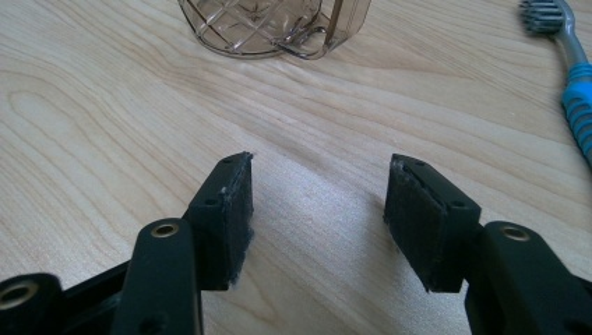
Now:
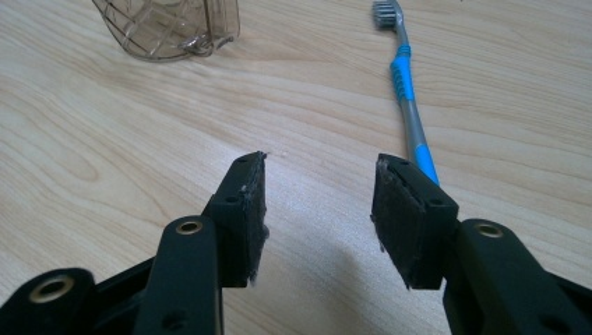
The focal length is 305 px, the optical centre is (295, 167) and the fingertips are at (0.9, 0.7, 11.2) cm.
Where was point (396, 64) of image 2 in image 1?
[578, 93]
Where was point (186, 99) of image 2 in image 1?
[280, 116]
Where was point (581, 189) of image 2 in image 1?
out of view
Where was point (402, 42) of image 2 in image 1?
[578, 59]
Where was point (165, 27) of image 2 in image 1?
[256, 13]
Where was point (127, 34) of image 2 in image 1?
[210, 19]
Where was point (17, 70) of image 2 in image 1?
[65, 55]
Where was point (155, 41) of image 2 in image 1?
[244, 31]
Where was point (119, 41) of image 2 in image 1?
[193, 26]
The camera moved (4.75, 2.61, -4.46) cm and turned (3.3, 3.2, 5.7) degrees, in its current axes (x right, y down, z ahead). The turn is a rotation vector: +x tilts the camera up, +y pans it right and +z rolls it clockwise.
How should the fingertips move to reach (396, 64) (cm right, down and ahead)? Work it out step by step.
Match in image 1: (578, 93)
Lens distortion: small
With the camera's turn undone = (578, 93) rotated by (-3.3, -3.2, -5.7) degrees = (537, 89)
Disparity in x = 537 - 396 = 141 px
Pixels from centre = 537 - 295 = 242 px
Depth = (focal length · move right - pixels from centre · move ahead) / disparity = (305 · 4.75 - 242 · (-4.46)) / 141 = (1448.75 - (-1079.32)) / 141 = 2528.07 / 141 = 17.9 cm
Right of the camera = (x - centre x) · depth / focal length = (396 - 295) · 17.9 / 305 = 5.9 cm
Down from the camera = (y - centre y) · depth / focal length = (64 - 167) · 17.9 / 305 = -6.0 cm
Offset = (right, down, depth) - fingertips = (5.9, -6.0, 17.9) - (0.9, 0.7, 11.2) = (5.0, -6.7, 6.7) cm
Between the fingers? no
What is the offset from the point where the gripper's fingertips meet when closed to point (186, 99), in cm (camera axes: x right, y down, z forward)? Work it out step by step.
Match in image 1: (280, 116)
Lens distortion: small
With the camera's turn undone = (280, 116) rotated by (-3.3, -3.2, -5.7) degrees = (259, 136)
Disparity in x = 259 - 186 = 73 px
Pixels from centre = 259 - 295 = -36 px
Depth = (focal length · move right - pixels from centre · move ahead) / disparity = (305 · 4.75 - (-36) · (-4.46)) / 73 = (1448.75 - 160.56) / 73 = 1288.19 / 73 = 17.6 cm
Right of the camera = (x - centre x) · depth / focal length = (186 - 295) · 17.6 / 305 = -6.3 cm
Down from the camera = (y - centre y) · depth / focal length = (99 - 167) · 17.6 / 305 = -3.9 cm
Offset = (right, down, depth) - fingertips = (-6.3, -3.9, 17.6) - (0.9, 0.7, 11.2) = (-7.2, -4.6, 6.4) cm
Between the fingers? no
